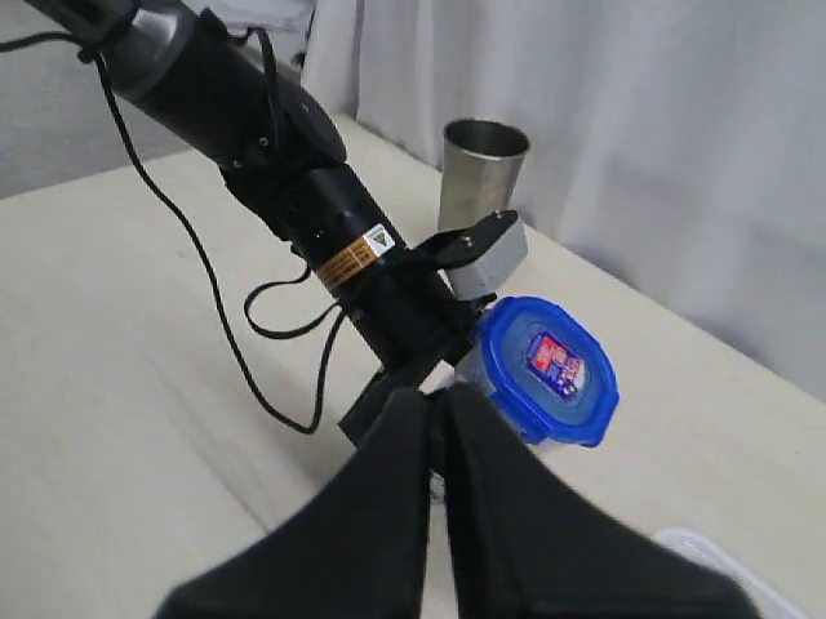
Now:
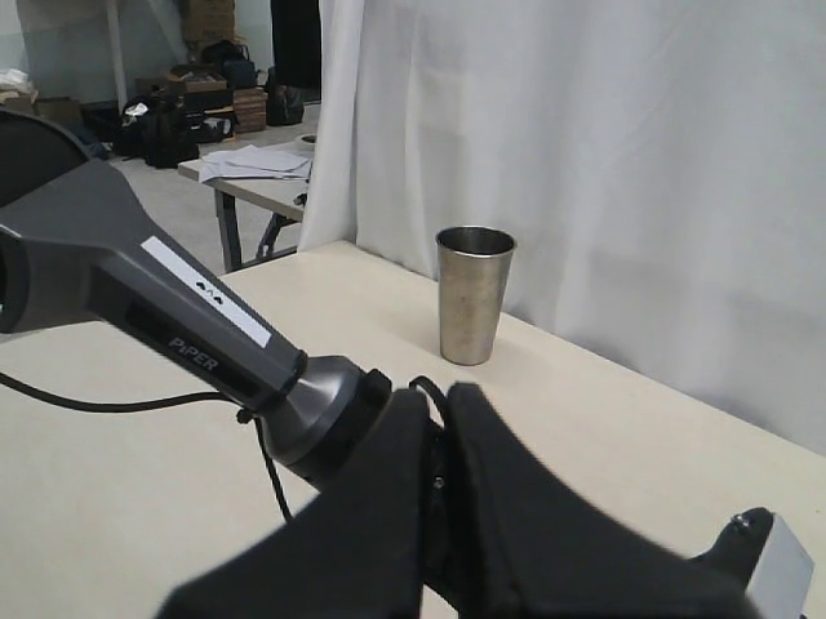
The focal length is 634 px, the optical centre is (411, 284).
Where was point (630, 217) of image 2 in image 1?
[658, 126]
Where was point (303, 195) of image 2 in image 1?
[302, 54]
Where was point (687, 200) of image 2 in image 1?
[724, 115]
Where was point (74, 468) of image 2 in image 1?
[49, 349]
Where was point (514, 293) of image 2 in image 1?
[520, 193]
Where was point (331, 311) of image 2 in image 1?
hidden
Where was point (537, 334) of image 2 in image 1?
[538, 239]
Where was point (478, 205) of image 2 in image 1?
[492, 94]
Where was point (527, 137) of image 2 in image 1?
[557, 20]
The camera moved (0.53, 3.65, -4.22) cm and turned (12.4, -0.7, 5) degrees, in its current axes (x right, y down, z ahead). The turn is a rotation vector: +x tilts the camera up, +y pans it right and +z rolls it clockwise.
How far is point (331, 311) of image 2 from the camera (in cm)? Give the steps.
Same point in image 1: hidden, so can't triangulate
Depth by eye ≈ 85.2 cm
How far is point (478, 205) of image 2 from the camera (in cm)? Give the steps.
Same point in image 1: (492, 94)
Lens distortion: small
With the camera's turn undone = (492, 94) rotated by (-12.4, 0.7, -5) degrees = (486, 230)
Disparity in y = 230 - 205 = 25 px
Pixels from centre = 230 - 284 = -54 px
Depth = (focal length * move down - pixels from centre * move ahead) / disparity = (634 * 3.65 - (-54) * (-4.22)) / 25 = (2314.1 - 227.88) / 25 = 2086.22 / 25 = 83.4 cm
